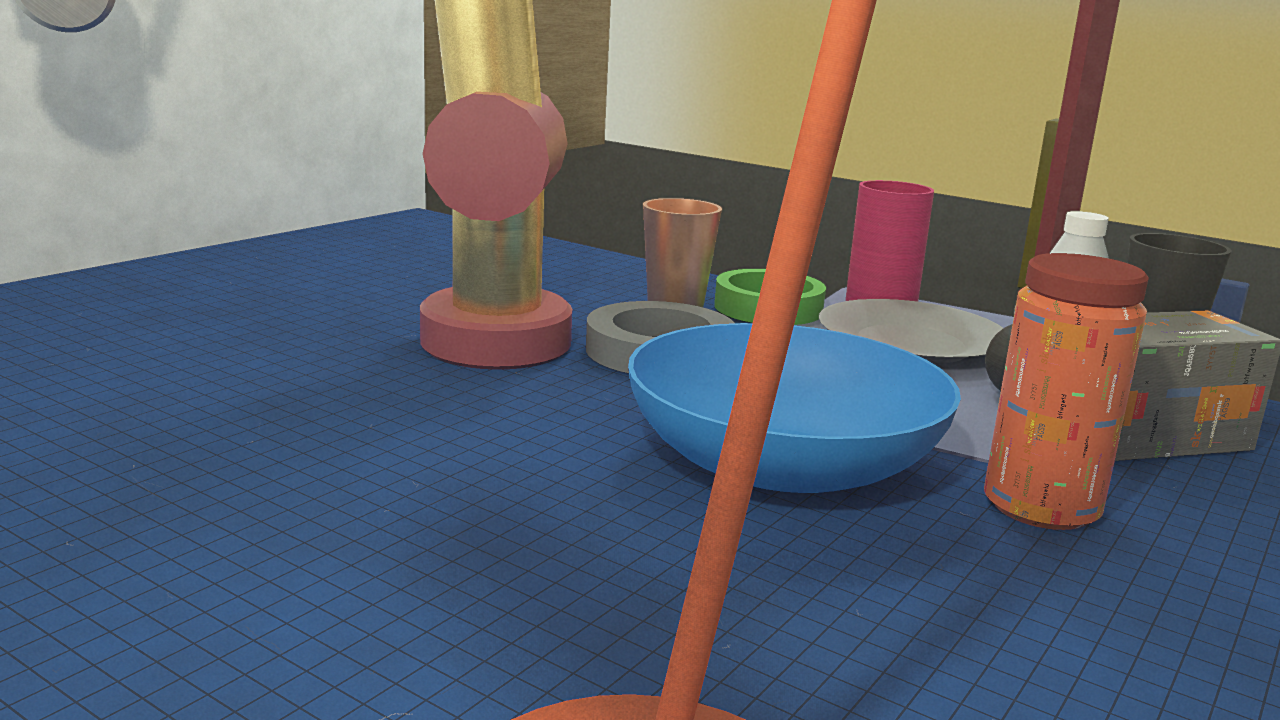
What is the depth value of the point at column 412, row 533?
Answer: 57.2 centimetres
Distance of the plate at pixel column 914, row 327 from camera < 210 centimetres? Write 1 for yes and 0 for no.
Answer: 1
Depth reading at the jar at pixel column 1065, row 389?
Answer: 58.6 centimetres
Depth check: is the bowl at pixel column 807, row 402 in front of the cup at pixel column 679, row 248 from the camera's point of view? Write 1 for yes and 0 for no.
Answer: 1
Which of the point at column 174, row 173 or the point at column 543, row 139 is the shorter distance from the camera?
Answer: The point at column 543, row 139
